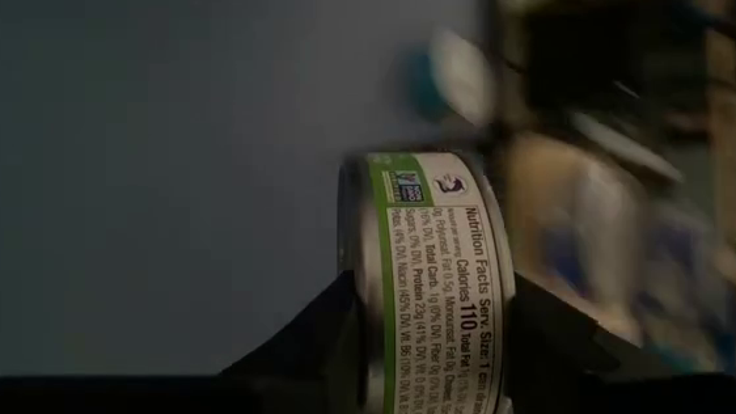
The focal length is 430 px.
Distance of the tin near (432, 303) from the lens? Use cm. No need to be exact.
It's 9 cm away.
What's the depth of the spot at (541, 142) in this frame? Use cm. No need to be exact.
Somewhere near 25 cm.
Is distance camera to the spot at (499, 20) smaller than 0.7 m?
yep
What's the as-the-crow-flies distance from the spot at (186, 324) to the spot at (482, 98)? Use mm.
The distance is about 326 mm.
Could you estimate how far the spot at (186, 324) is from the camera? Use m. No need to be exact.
Depth: 0.25 m.
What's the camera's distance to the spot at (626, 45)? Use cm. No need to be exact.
Approximately 205 cm.
